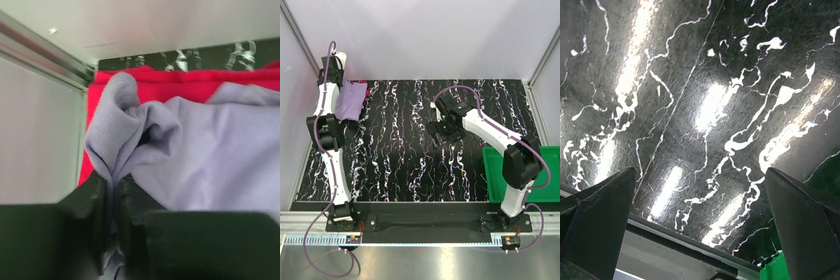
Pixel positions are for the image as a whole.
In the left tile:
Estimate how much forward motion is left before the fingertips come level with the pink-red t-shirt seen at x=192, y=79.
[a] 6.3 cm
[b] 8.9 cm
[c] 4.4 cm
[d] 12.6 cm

d

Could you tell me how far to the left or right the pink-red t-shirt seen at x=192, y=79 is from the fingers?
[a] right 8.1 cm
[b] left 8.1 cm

a

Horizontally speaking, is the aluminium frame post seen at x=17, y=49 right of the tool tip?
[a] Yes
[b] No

b

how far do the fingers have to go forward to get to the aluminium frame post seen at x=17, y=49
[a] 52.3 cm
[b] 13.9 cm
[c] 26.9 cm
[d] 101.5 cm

b

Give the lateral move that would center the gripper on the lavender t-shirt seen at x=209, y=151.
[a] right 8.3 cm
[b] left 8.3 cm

a

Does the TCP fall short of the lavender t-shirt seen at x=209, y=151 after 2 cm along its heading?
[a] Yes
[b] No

a

